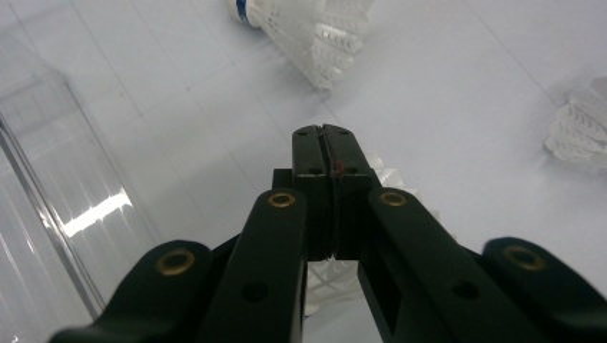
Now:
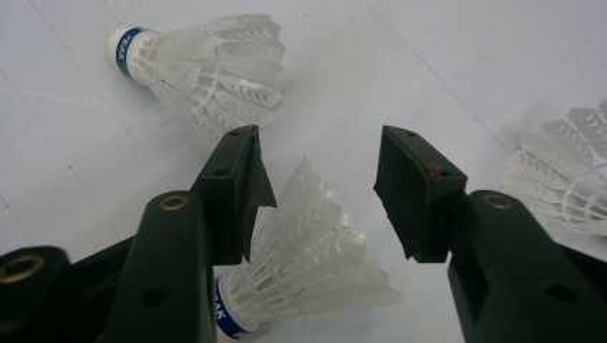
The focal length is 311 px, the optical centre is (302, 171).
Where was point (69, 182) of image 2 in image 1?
[188, 100]
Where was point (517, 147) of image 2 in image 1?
[566, 102]
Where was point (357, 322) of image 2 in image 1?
hidden
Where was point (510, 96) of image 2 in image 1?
[562, 59]
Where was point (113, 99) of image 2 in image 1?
[222, 37]
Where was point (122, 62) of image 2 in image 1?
[241, 2]
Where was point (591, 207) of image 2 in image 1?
out of view
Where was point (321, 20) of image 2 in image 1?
out of view
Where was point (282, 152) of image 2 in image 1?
[361, 90]
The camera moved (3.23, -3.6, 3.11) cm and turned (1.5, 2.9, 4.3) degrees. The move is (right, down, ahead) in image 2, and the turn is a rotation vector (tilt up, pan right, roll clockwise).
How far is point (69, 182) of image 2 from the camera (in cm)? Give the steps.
In image 1: (188, 100)
Lens distortion: small
Corrected for the turn = (188, 100) rotated by (-1.5, -2.9, -4.3) degrees = (166, 117)
Shift in x = 166 − 69 = 97 px
Pixels from centre = 166 − 302 = -136 px
Depth = (focal length × move right − pixels from centre × move ahead) / shift = (311 × 3.23 − (-136) × 3.11) / 97 = (1004.53 − (-422.96)) / 97 = 1427.49 / 97 = 14.7 cm
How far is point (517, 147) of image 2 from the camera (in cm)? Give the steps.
In image 1: (566, 102)
Lens distortion: small
Corrected for the turn = (566, 102) rotated by (-1.5, -2.9, -4.3) degrees = (533, 95)
Shift in y = 95 − 147 = -52 px
Pixels from centre = 95 − 171 = -76 px
Depth = (focal length × move down − pixels from centre × move ahead) / shift = (311 × (-3.6) − (-76) × 3.11) / (-52) = (-1119.6 − (-236.36)) / (-52) = -883.24 / (-52) = 17.0 cm
